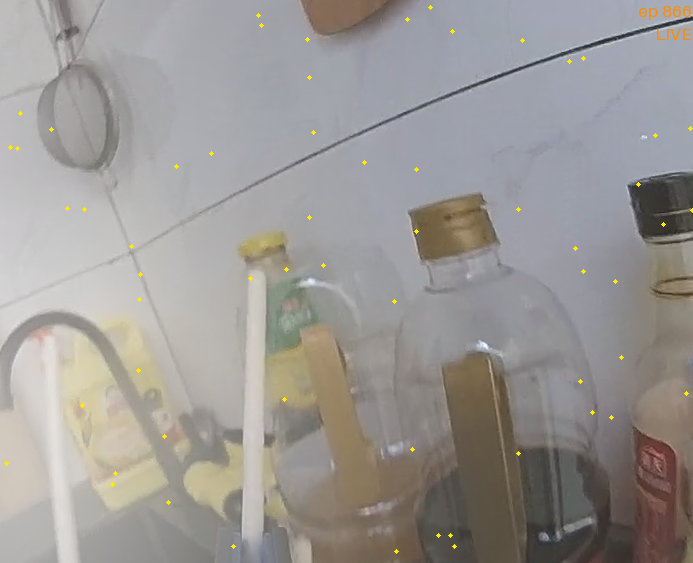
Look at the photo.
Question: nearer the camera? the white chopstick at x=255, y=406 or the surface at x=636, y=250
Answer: the white chopstick at x=255, y=406

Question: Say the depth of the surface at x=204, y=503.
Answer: approximately 58.0 cm

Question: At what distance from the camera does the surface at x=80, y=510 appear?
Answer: approximately 63.8 cm

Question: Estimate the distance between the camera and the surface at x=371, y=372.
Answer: approximately 29.1 cm

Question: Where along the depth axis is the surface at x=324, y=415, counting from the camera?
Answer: approximately 28.1 cm

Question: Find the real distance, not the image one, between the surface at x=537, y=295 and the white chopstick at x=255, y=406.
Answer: approximately 14.2 cm

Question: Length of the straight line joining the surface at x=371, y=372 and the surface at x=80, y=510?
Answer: approximately 56.8 cm

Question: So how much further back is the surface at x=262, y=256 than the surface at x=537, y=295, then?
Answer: approximately 19.0 cm

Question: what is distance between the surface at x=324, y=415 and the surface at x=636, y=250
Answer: approximately 18.6 cm

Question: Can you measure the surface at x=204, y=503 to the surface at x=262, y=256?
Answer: approximately 32.9 cm

